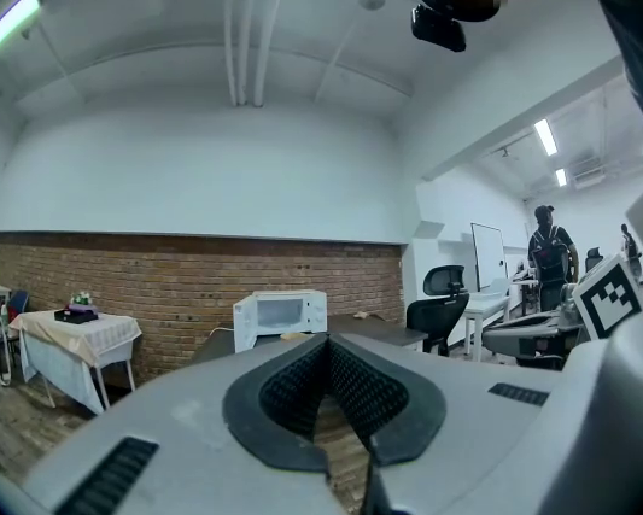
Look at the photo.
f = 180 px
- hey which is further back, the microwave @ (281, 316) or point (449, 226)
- That would be point (449, 226).
